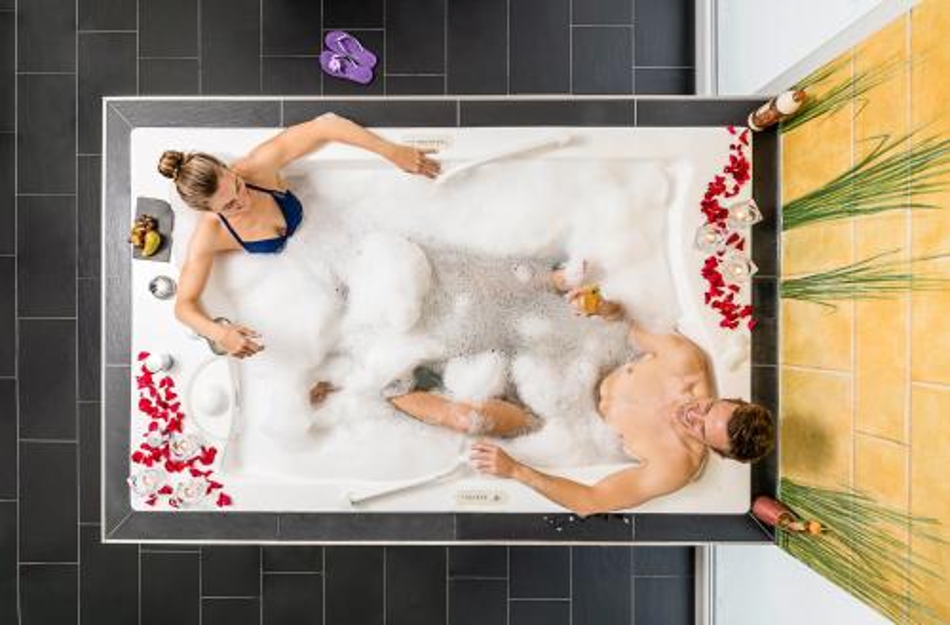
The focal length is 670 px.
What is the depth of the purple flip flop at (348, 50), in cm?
229.3
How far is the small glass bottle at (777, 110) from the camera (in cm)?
171.0
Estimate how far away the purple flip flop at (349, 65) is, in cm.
229.3
